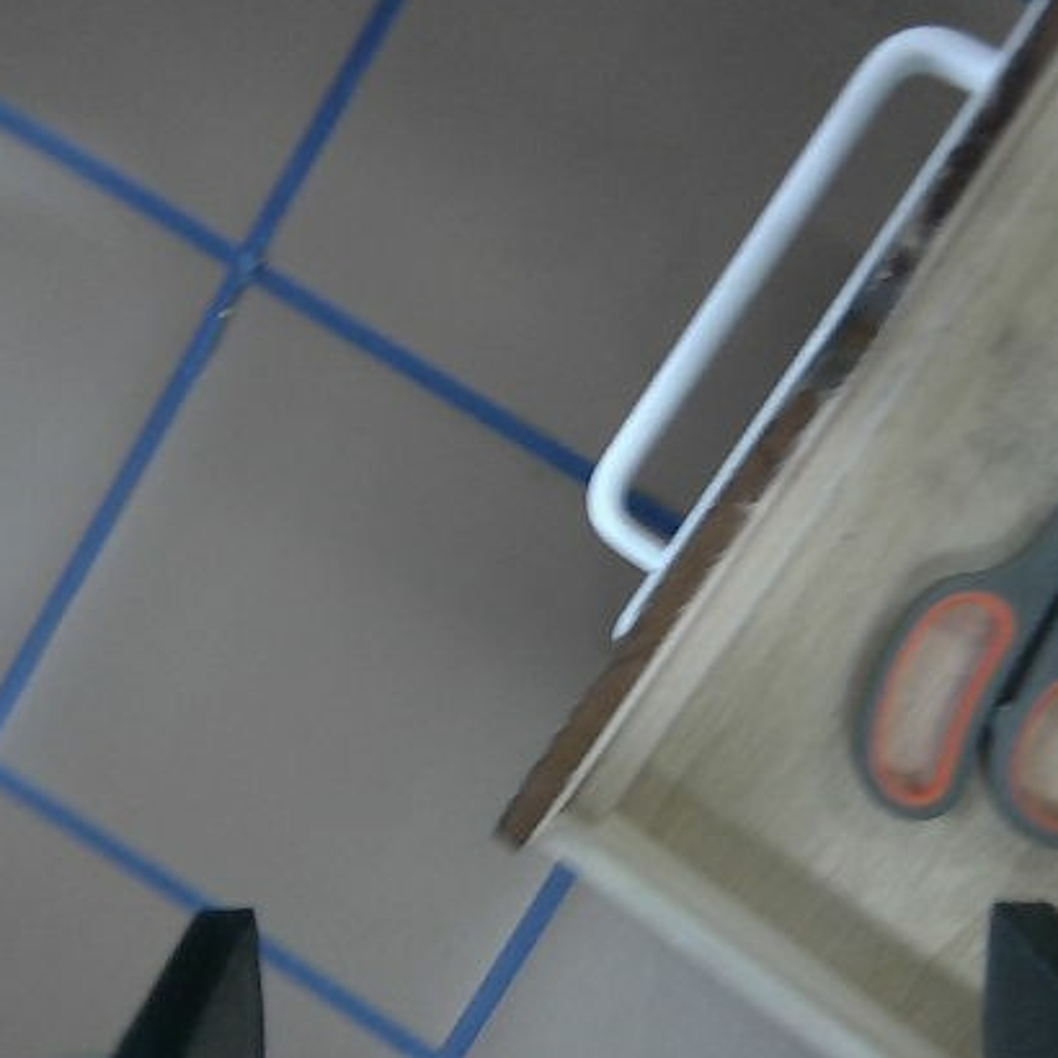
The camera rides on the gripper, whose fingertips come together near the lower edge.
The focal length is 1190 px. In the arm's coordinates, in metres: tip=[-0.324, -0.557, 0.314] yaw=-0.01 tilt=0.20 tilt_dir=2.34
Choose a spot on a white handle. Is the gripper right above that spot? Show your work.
White handle: pixel (948, 58)
Where the gripper would land: (659, 801)
Gap right in the picture: about 0.079 m
Gap up in the picture: about 0.203 m
Picture right, in the arm's axes = (cos(yaw), sin(yaw)) = (cos(-0.01), sin(-0.01)) = (1.000, -0.010)
Picture up, in the arm's axes = (-sin(yaw), cos(yaw)) = (0.010, 1.000)
Move = gap right * picture right + gap up * picture up = 0.079 * (1.000, -0.010) + 0.203 * (0.010, 1.000) = (0.081, 0.202) m
Goal = tip + move = (-0.324, -0.557) + (0.081, 0.202) = (-0.243, -0.355) m
Distance to move = sqrt(0.081^2 + 0.202^2) = 0.218 m
Lined up (within 0.02 m)? 0.218 >= 0.02, so no
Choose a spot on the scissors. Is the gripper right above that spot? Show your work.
Scissors: pixel (994, 667)
Where the gripper would land: (659, 801)
Gap right in the picture: about 0.097 m
Gap up in the picture: about 0.041 m
Picture right, in the arm's axes = (cos(yaw), sin(yaw)) = (cos(-0.01), sin(-0.01)) = (1.000, -0.010)
Picture up, in the arm's axes = (-sin(yaw), cos(yaw)) = (0.010, 1.000)
Move = gap right * picture right + gap up * picture up = 0.097 * (1.000, -0.010) + 0.041 * (0.010, 1.000) = (0.097, 0.040) m
Goal = tip + move = (-0.324, -0.557) + (0.097, 0.040) = (-0.227, -0.517) m
Distance to move = sqrt(0.097^2 + 0.040^2) = 0.105 m
Lined up (within 0.02 m)? 0.105 >= 0.02, so no
